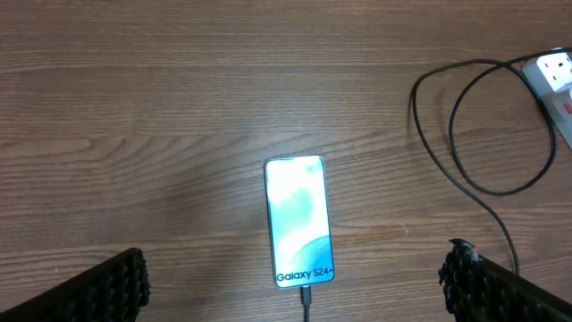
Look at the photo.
- What length does the phone have? Round it.
- 16 centimeters.
- What's the phone's width? Round it.
- 7 centimeters.
- Can you see whether the white plug at <547, 70> or the phone is farther from the camera?
- The white plug.
